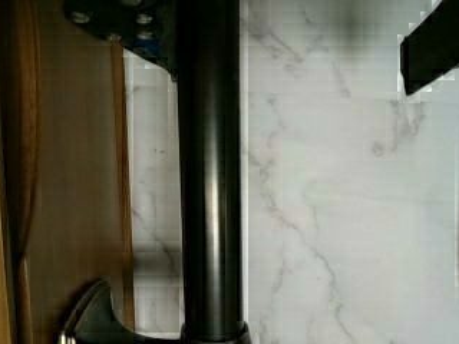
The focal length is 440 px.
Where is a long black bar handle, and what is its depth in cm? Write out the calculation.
Pixel: (210, 172)
Edges: (181, 172), (238, 170)
Size in pixels = √((238 − 181)² + (172 − 170)²) = 57 px
Real size ≈ 2.0 cm
Depth = focal length × real size ÷ size in pixels = 440 × 2.0 ÷ 57 = 15.4 cm
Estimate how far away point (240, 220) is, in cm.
15.7
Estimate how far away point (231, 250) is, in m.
0.154
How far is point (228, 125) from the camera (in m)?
0.149
